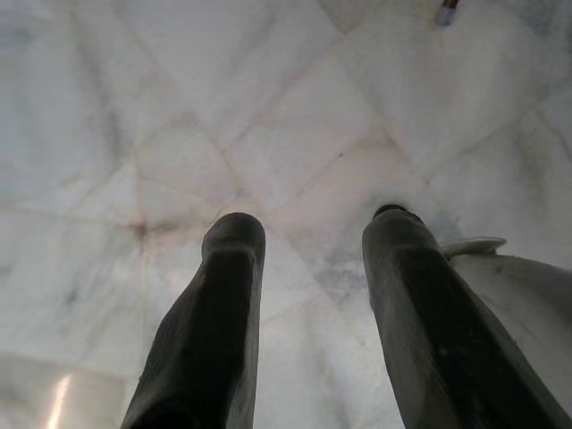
**does pixel (416, 145) exceed 1.5 metres in distance from the camera
Yes or no?**
no

**Can you tell how far pixel (30, 114) is from the camera? Tell me briefly.**
Maybe 0.704 metres.

**How far off is pixel (121, 134) from pixel (464, 226)? Tell me briefly.**
Close to 0.612 metres.

**How far off is pixel (36, 411) from whoever took this picture? Tell me briefly.**
0.776 metres from the camera.

**Quick one: depth of pixel (464, 226)? Tell me briefly.**
Depth: 0.595 metres.

**Need depth of pixel (441, 26) from the camera. Tell me briefly.**
About 0.567 metres.

**How far are pixel (36, 411) and pixel (327, 17) from each other? Tell me briefly.**
Roughly 0.969 metres.

